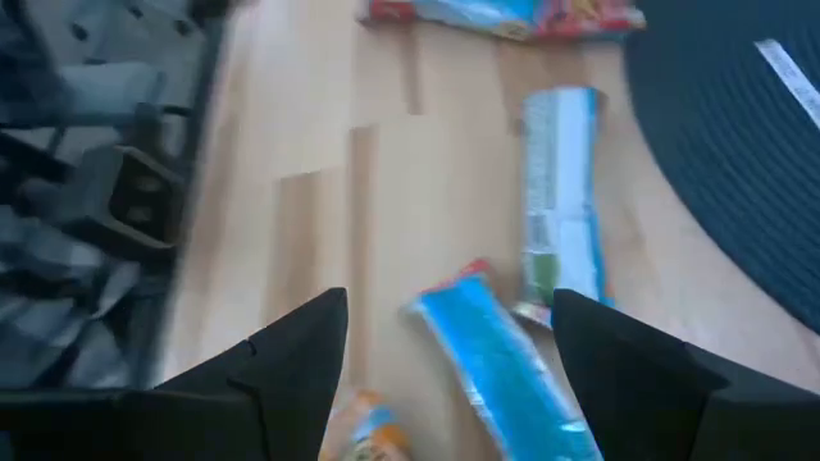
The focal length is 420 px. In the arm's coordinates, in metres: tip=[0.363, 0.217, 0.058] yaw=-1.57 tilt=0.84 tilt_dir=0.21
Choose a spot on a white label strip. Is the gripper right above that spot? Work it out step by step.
White label strip: pixel (792, 77)
Where the gripper would land: (469, 343)
Gap right in the image ≈ 0.152 m
Gap up in the image ≈ 0.116 m
Image right, in the arm's axes = (cos(yaw), sin(yaw)) = (cos(-1.57), sin(-1.57)) = (0.001, -1.000)
Image up, in the arm's axes = (-sin(yaw), cos(yaw)) = (1.000, 0.001)
Move = gap right × image right + gap up × image up = 0.152 × (0.001, -1.000) + 0.116 × (1.000, 0.001) = (0.116, -0.152) m
New position = tip + move = (0.363, 0.217) + (0.116, -0.152) = (0.479, 0.065) m
Distance to move = √(0.116² + (-0.152)²) = 0.191 m
Lined up (within 0.02 m)? 0.191 ≥ 0.02, so no
